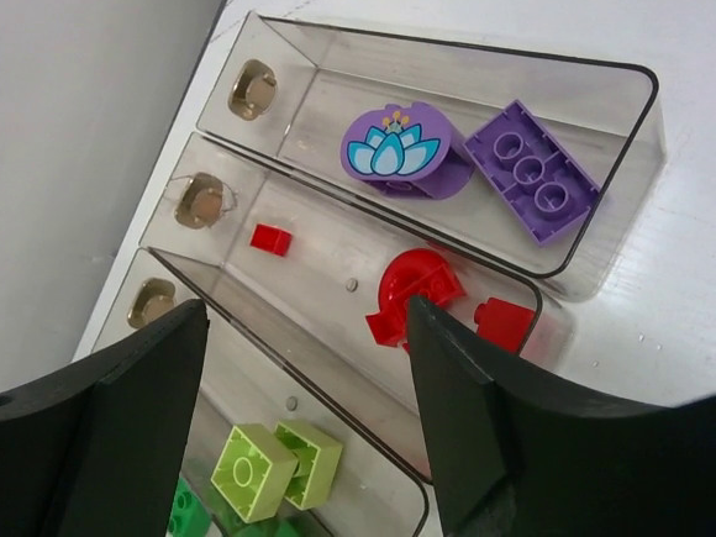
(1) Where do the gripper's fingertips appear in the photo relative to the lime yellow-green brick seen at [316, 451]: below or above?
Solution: Above.
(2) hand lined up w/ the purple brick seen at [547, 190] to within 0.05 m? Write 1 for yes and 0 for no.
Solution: 0
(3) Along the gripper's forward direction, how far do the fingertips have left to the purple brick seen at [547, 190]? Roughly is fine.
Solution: 0.07 m.
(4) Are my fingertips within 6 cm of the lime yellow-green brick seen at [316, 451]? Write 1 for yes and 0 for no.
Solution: 0
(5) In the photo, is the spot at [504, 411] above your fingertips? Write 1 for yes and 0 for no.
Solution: 0.
